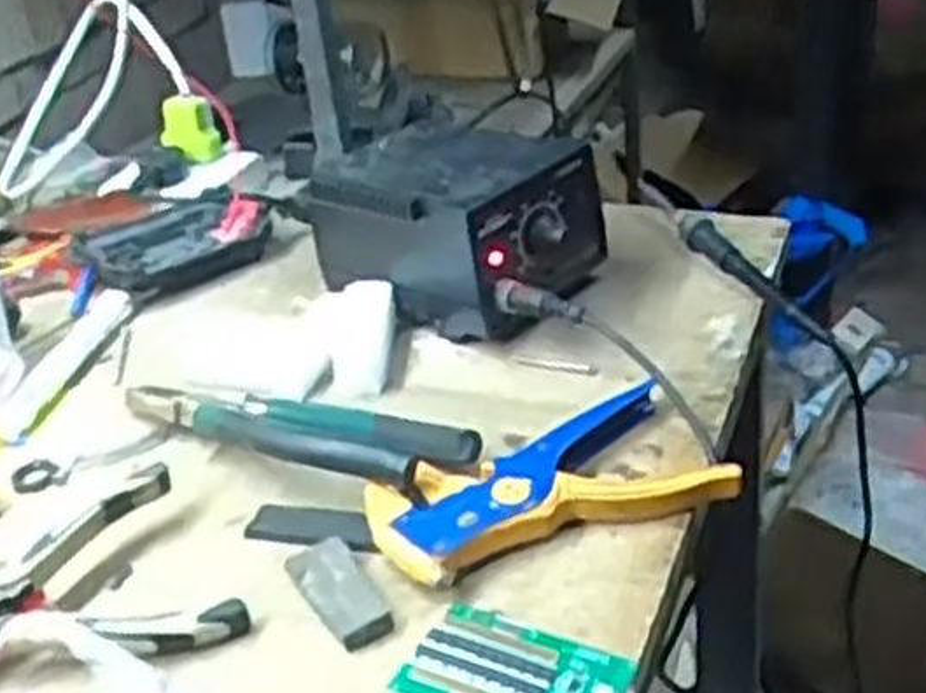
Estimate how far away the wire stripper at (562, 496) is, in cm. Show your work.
Edge pixels: (394, 568), (736, 464)
Actual span ≈ 17.2 cm
Span in the image = √((736 − 394)² + (568 − 464)²) = 357 px
Focal length ≈ 1250 px
Distance from the camera = focal length × actual span / span in the image = 1250 × 17.2 / 357 = 60.2 cm
